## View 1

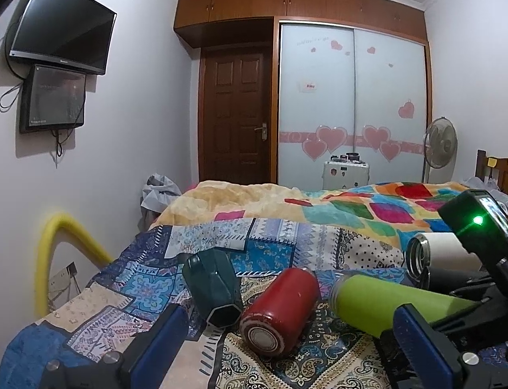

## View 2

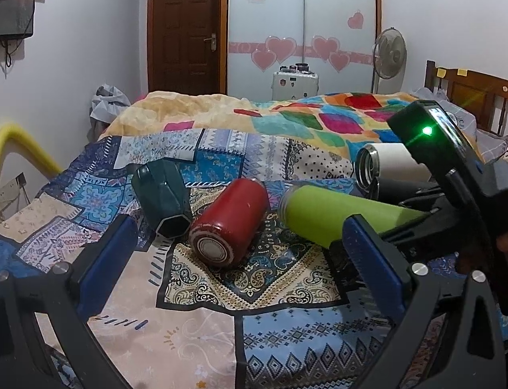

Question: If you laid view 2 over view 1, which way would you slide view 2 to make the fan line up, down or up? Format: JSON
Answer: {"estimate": "down"}

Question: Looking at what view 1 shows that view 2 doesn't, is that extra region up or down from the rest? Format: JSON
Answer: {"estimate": "up"}

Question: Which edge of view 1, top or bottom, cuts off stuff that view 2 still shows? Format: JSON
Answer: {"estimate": "bottom"}

